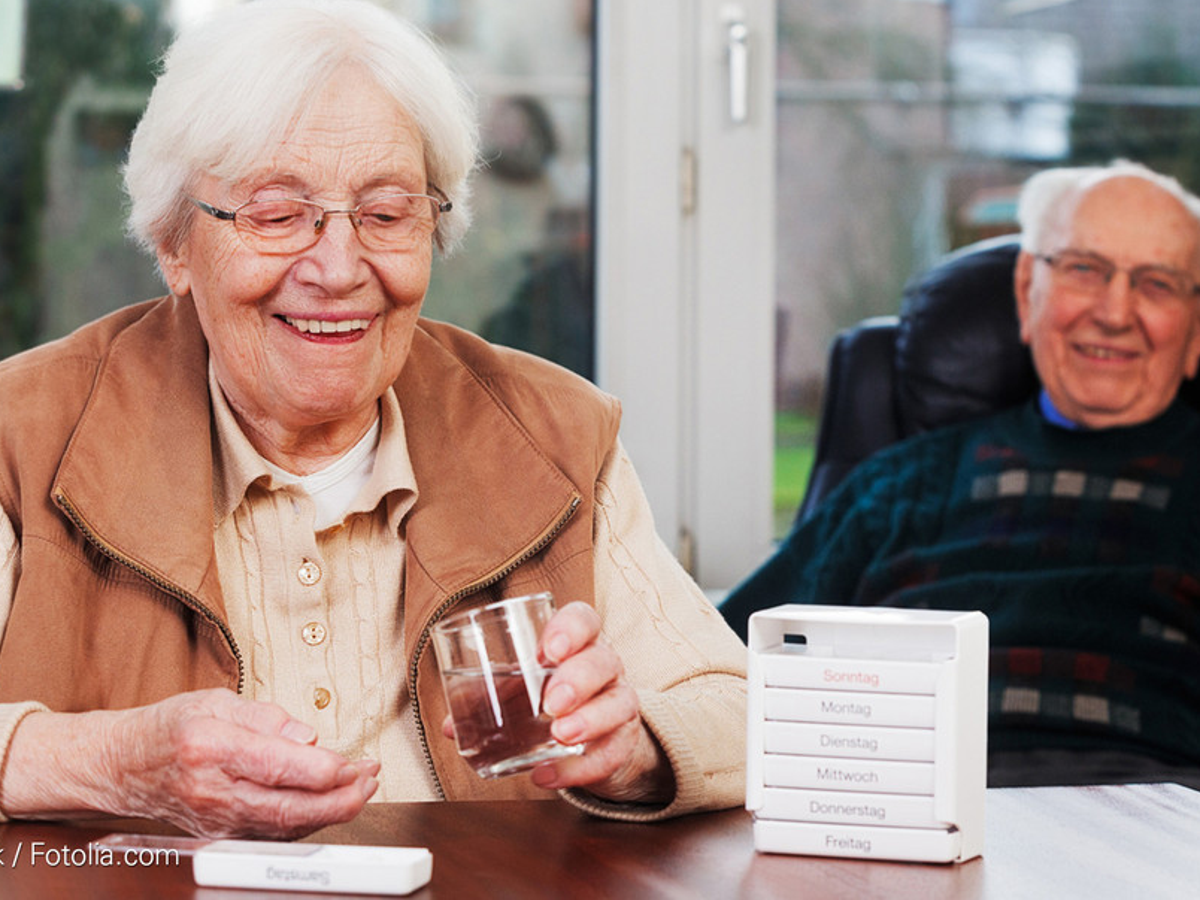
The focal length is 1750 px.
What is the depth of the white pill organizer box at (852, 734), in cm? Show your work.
Edge pixels: (867, 607), (867, 859)
Real size: about 16.6 cm
Size in pixels = 859 - 607 = 252 px
Depth = focal length * real size / size in pixels = 1750 * 16.6 / 252 = 115.3 cm
